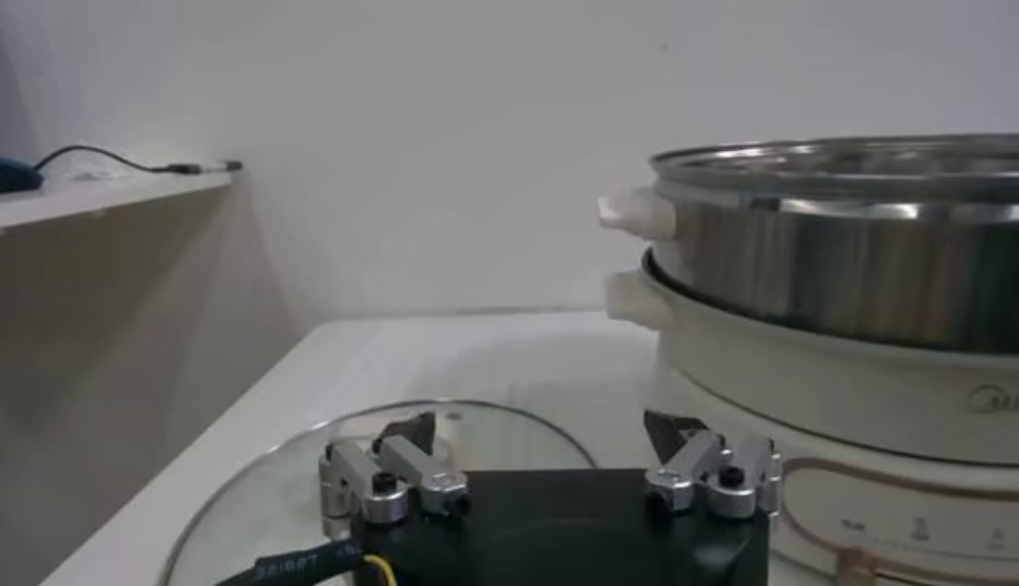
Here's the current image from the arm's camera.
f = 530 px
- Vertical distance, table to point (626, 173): 17.6 cm.
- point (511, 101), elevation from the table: 26.7 cm.
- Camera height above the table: 25.8 cm.
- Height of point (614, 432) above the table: 0.0 cm.
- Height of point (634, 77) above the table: 28.6 cm.
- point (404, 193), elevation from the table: 16.4 cm.
